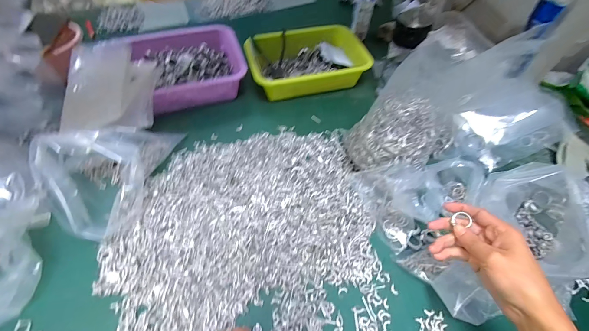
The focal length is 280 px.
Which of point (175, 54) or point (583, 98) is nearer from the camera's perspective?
point (175, 54)

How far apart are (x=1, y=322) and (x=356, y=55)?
0.803m

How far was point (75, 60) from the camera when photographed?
1.747ft

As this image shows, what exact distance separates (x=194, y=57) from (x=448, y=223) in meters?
0.620

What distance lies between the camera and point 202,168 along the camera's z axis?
0.498 m

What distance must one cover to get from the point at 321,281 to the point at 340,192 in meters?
0.142

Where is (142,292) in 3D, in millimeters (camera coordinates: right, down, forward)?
(-210, 176, 381)

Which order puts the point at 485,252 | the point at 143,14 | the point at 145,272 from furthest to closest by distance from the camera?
the point at 143,14 > the point at 145,272 > the point at 485,252

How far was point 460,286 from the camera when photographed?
0.349m

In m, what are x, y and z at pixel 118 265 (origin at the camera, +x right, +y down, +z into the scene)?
(-0.258, 0.147, 0.405)

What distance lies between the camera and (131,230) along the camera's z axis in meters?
0.430

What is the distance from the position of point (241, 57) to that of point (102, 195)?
0.391 m

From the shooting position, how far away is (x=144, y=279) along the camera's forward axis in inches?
15.22

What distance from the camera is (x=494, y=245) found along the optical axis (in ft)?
0.984

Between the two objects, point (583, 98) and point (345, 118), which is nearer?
point (345, 118)

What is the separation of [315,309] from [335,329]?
3.5 cm

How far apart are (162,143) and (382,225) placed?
0.439 meters

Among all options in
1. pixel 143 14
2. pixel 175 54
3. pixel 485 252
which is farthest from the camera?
pixel 143 14

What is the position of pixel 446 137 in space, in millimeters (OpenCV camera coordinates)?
(303, -57, 550)

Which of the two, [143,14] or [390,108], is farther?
[143,14]

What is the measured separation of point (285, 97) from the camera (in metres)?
0.638

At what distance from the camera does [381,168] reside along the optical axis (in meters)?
0.451

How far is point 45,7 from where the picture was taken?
1.333 meters
